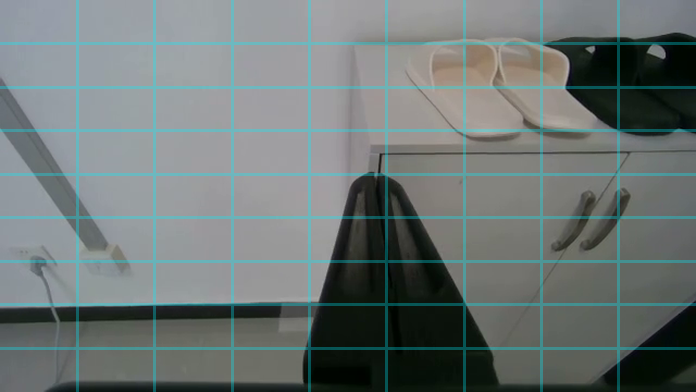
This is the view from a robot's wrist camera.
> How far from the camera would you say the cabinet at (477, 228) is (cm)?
About 44.5 centimeters.
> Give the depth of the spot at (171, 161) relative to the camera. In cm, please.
About 72.2 centimeters.
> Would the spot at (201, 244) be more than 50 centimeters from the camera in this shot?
Yes.
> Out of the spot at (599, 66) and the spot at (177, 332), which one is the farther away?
The spot at (177, 332).
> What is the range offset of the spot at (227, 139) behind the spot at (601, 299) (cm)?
About 12.4 centimeters.
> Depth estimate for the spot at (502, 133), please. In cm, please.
About 35.6 centimeters.
